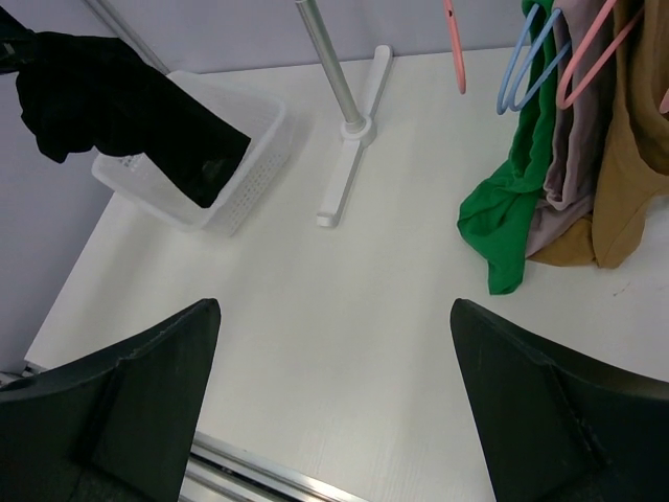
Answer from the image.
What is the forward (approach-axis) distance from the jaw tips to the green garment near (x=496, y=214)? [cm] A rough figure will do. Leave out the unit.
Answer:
29
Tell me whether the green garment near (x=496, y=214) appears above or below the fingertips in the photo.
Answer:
above
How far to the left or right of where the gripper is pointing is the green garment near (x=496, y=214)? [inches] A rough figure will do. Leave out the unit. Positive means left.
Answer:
-8
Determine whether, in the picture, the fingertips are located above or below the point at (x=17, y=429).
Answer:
above
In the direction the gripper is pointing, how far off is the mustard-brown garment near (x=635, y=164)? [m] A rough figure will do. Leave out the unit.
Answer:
0.18
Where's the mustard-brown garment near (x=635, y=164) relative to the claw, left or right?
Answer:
right
